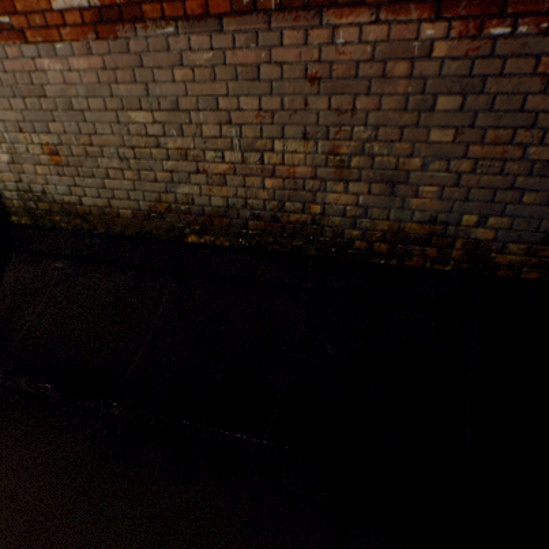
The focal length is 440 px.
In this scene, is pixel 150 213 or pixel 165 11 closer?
pixel 165 11

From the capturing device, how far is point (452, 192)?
3162mm

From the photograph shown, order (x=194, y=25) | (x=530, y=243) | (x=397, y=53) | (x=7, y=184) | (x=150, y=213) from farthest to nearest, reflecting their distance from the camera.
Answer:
1. (x=7, y=184)
2. (x=150, y=213)
3. (x=530, y=243)
4. (x=194, y=25)
5. (x=397, y=53)

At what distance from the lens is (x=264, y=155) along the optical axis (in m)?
3.36

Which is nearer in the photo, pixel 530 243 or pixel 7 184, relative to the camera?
pixel 530 243

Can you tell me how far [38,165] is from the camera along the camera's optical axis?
3.95m

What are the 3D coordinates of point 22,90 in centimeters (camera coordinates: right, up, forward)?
(-207, 148, 358)

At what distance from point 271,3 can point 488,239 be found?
207 centimetres

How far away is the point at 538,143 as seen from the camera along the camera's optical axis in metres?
2.89

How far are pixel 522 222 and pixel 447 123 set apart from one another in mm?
849

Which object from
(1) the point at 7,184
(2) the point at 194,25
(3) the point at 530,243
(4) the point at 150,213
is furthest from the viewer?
(1) the point at 7,184

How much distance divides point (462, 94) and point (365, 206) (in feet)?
2.86

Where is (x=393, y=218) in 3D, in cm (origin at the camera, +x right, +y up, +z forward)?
(84, 38, 336)

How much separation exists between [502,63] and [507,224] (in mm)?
991

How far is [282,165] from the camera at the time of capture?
336 centimetres

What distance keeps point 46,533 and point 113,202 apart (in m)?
2.74

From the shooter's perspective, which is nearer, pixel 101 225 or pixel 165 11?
pixel 165 11

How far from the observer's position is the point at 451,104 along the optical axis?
289 cm

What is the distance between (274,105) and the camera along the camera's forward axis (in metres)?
3.15

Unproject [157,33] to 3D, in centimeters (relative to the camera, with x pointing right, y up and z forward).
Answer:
(-81, 158, 308)

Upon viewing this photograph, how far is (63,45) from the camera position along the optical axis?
3288 millimetres

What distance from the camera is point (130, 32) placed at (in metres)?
3.12

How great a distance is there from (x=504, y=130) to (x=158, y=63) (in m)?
2.28
